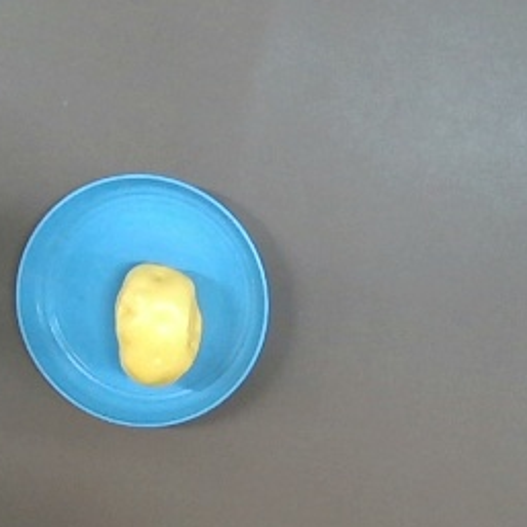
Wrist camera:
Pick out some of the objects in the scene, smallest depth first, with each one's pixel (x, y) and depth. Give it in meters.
- yellow potato: [158, 322], 0.582 m
- blue plate: [74, 263], 0.628 m

